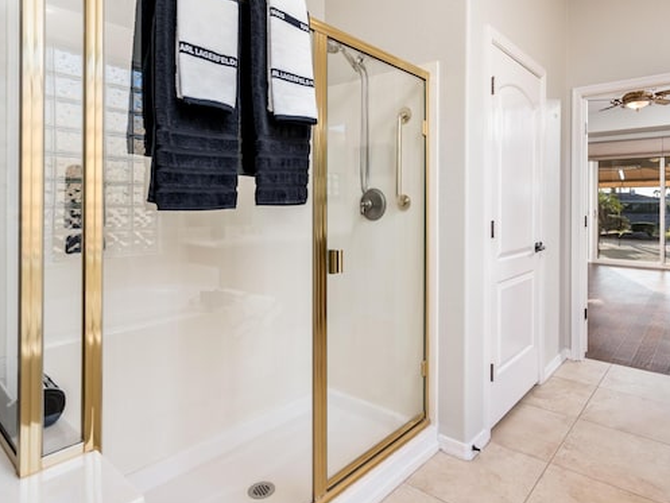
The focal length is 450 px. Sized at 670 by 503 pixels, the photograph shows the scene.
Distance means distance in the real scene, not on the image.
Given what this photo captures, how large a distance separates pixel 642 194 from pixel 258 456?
938 centimetres

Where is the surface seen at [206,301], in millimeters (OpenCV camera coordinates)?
(-583, 229, 2063)

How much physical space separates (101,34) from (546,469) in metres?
2.26

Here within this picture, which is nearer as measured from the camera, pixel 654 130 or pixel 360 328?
pixel 360 328

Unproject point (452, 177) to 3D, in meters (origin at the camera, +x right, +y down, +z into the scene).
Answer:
(0.55, -0.35, 2.08)

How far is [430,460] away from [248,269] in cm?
125

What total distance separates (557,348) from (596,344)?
2.65ft

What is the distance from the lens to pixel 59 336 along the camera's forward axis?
3.25 ft

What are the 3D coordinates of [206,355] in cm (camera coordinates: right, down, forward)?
(-59, 48, 207)

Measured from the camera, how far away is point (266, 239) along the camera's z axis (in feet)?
7.33

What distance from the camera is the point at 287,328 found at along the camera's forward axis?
2.24 m

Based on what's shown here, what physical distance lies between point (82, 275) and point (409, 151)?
1.55 m

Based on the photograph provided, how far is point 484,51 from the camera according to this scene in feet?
6.94

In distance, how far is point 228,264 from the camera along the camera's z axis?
2.11 metres

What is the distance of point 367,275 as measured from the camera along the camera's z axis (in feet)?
6.85

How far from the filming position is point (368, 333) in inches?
83.2

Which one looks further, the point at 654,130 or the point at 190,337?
the point at 654,130

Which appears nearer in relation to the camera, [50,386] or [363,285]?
[50,386]

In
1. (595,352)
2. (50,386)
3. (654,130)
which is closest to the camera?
(50,386)

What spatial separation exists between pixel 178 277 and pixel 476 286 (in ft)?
4.48

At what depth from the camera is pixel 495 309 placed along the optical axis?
7.50 feet

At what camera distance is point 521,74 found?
8.32 feet

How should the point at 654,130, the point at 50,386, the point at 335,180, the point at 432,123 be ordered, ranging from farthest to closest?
the point at 654,130
the point at 432,123
the point at 335,180
the point at 50,386
